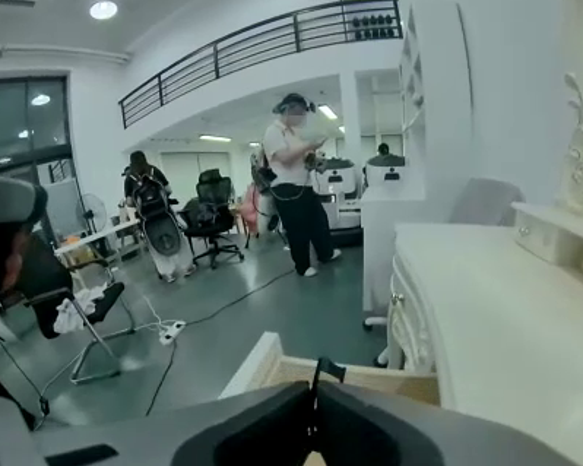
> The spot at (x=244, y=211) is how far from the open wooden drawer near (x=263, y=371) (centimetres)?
roughly 320.5 cm
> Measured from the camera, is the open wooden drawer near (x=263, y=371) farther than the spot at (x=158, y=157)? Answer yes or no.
No.
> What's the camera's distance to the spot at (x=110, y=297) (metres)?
Maybe 1.190 m.
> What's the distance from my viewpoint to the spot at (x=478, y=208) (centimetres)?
Its depth is about 74.4 cm.
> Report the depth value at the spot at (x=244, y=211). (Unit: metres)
Maybe 3.330 m.
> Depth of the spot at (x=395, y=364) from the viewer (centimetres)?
69.3 cm or so.
